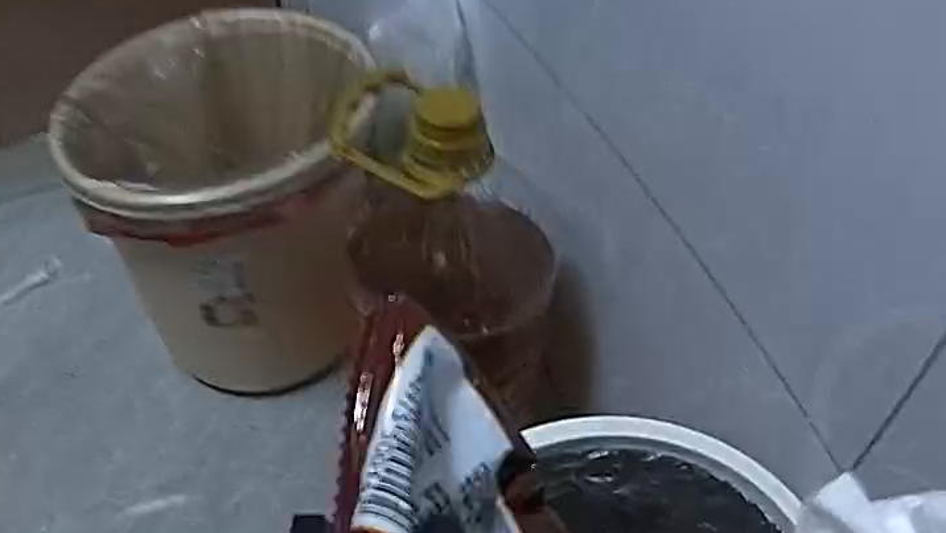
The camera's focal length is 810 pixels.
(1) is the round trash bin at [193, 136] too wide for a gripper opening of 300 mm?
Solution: no
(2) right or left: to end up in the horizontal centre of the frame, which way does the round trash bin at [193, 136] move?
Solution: right
